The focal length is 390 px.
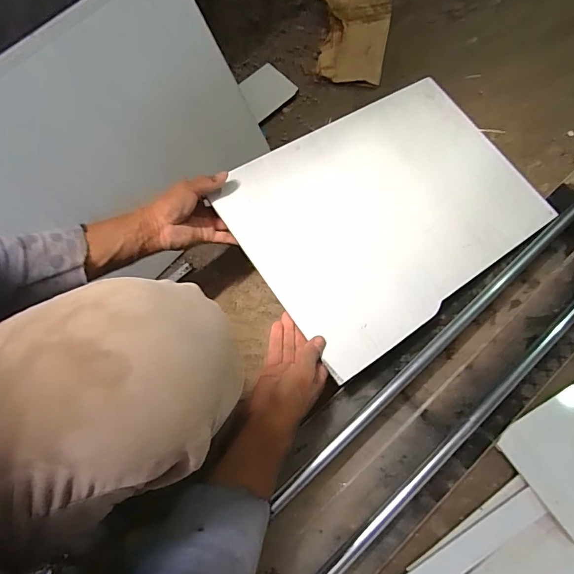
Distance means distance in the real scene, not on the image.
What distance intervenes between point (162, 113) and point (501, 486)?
76.4 cm

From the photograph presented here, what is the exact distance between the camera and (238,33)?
2.713 feet

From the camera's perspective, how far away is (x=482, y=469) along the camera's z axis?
572 mm

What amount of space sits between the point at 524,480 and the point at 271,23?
3.248 feet

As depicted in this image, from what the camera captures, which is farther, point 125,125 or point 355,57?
point 355,57

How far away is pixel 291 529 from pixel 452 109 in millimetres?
754

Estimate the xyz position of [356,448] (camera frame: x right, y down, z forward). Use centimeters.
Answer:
(10.1, 23.2, 56.1)

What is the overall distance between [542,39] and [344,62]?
49.1 cm

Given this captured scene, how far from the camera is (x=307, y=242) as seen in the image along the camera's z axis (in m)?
0.611

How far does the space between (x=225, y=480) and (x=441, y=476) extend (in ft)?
1.042

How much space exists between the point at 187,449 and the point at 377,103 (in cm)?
69.0

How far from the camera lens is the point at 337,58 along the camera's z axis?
0.887 m

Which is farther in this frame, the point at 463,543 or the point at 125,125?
the point at 125,125

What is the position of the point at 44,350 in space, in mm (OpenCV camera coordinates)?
(-125, 33, 205)

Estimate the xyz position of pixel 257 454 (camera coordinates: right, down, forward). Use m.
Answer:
(-0.031, 0.178, 0.417)

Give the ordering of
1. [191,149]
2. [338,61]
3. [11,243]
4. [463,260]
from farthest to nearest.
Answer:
[338,61]
[191,149]
[463,260]
[11,243]

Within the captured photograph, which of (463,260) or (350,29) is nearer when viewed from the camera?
(463,260)

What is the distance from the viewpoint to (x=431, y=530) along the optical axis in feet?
1.788

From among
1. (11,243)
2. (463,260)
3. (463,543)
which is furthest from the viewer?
(463,260)

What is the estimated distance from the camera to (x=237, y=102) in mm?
706

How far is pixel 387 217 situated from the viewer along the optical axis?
644mm

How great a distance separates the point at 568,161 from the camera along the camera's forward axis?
788mm

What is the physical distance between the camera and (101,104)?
597 mm
